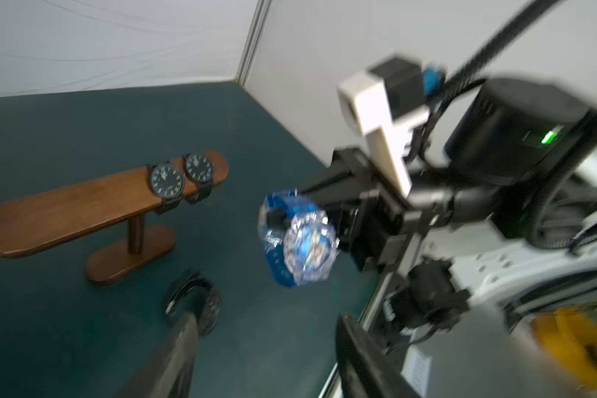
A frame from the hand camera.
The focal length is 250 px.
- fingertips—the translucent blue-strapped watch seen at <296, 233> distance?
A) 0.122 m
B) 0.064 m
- B) 0.064 m
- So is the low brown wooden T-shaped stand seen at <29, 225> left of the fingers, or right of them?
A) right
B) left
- B) left
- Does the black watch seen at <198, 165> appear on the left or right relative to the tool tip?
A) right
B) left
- B) left
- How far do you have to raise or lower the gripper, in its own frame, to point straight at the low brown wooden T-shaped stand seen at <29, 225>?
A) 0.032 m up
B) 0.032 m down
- B) 0.032 m down
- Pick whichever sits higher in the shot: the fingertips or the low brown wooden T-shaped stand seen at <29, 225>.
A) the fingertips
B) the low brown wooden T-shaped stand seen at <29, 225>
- B) the low brown wooden T-shaped stand seen at <29, 225>
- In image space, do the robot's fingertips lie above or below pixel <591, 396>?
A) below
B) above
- B) above
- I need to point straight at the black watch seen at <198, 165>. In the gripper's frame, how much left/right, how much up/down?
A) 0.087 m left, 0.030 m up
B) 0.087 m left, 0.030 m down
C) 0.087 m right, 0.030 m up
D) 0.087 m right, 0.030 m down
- B) 0.087 m left, 0.030 m down
